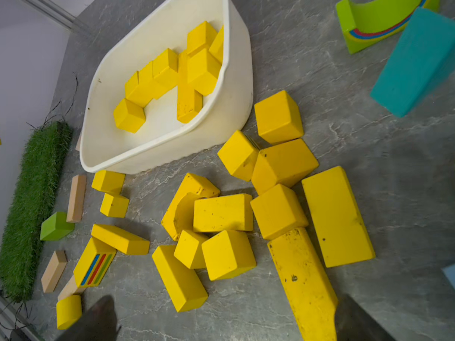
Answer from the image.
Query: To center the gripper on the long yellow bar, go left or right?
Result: Right
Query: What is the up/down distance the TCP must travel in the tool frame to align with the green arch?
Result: Up 10 cm
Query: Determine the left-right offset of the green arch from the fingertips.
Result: Right 12 cm
